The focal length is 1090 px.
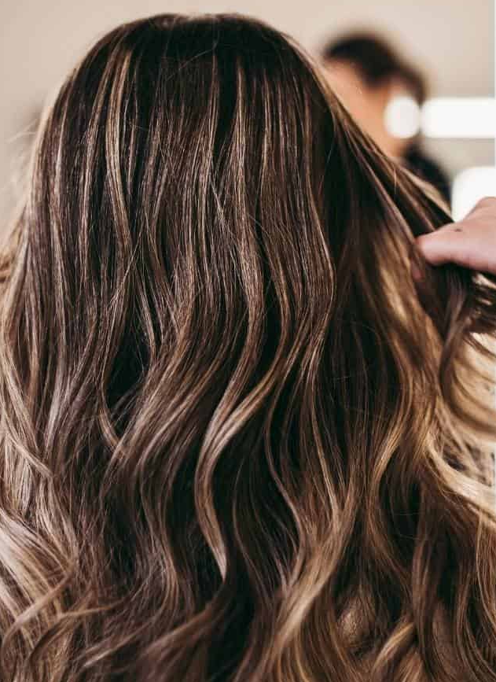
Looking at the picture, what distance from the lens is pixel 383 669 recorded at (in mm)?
648

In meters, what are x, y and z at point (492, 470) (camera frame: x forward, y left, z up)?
(0.85, -0.19, -0.10)

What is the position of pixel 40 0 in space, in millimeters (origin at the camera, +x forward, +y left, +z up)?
(1934, 373, 612)

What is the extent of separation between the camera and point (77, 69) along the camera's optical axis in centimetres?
68

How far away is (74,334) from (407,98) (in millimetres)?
1465

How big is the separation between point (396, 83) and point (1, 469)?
4.89 feet

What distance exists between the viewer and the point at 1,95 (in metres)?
1.92

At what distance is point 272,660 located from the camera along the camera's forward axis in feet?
2.04

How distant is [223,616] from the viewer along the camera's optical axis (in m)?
0.63

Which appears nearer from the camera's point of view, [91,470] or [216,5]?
[91,470]

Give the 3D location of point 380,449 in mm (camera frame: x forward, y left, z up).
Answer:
(670, -81, -66)

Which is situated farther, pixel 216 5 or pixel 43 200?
pixel 216 5

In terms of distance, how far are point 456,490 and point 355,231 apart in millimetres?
175

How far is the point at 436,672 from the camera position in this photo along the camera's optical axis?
66 cm

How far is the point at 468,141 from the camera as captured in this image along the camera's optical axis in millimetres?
1981

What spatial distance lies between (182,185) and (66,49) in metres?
1.40

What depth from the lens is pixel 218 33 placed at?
2.23ft

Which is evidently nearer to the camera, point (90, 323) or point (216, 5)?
point (90, 323)

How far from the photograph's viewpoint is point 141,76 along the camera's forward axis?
0.67 m

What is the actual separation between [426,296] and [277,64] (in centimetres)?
19

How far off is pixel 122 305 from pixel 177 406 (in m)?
0.07
